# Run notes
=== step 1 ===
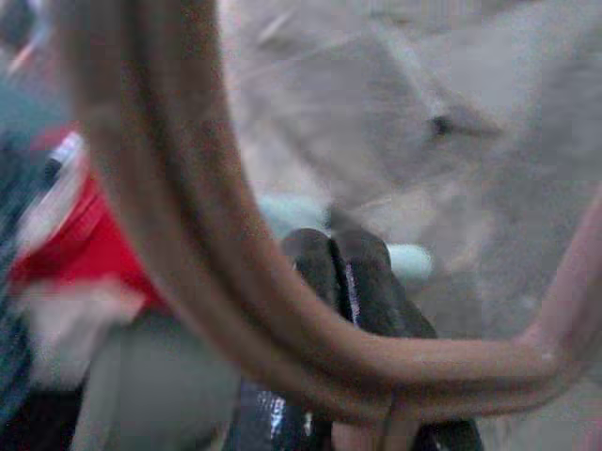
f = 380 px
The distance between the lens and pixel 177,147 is 84 millimetres.
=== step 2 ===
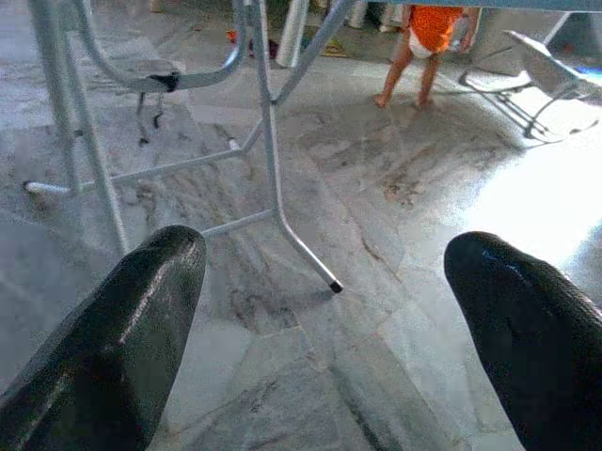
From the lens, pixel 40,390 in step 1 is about 234 millimetres away.
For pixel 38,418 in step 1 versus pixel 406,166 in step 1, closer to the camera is pixel 38,418 in step 1.
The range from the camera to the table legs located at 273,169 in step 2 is 832 millimetres.
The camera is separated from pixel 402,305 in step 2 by 958 millimetres.
